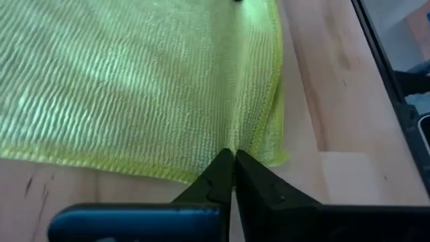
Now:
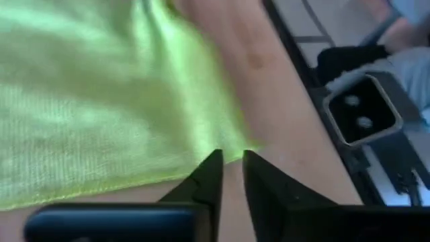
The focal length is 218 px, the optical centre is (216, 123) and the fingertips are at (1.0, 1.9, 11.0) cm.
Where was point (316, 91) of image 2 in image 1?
[401, 106]
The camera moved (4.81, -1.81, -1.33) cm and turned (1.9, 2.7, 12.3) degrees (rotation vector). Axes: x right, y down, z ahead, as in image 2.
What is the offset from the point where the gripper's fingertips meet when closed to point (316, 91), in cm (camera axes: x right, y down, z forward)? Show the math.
Match in image 1: (401, 106)
Lens distortion: small
Corrected for the turn = (401, 106) rotated by (-1.9, -2.7, -12.3) degrees = (377, 77)
Parallax in x = 377 − 316 = 61 px
Pixels from centre = 377 − 216 = 161 px
Depth = (focal length × move right − pixels from centre × move ahead) ÷ parallax = (218 × 4.81 − 161 × (-1.33)) ÷ 61 = (1048.58 − (-214.13)) ÷ 61 = 1262.71 ÷ 61 = 20.7 cm
Right of the camera = (x − centre x) × depth ÷ focal length = (316 − 216) × 20.7 ÷ 218 = 9.5 cm
Down from the camera = (y − centre y) × depth ÷ focal length = (91 − 123) × 20.7 ÷ 218 = -3.0 cm
From the fingertips = (right, down, depth) − fingertips = (9.5, -3.0, 20.7) − (1.0, 1.9, 11.0) = (8.5, -4.9, 9.7) cm
Between the fingers? no
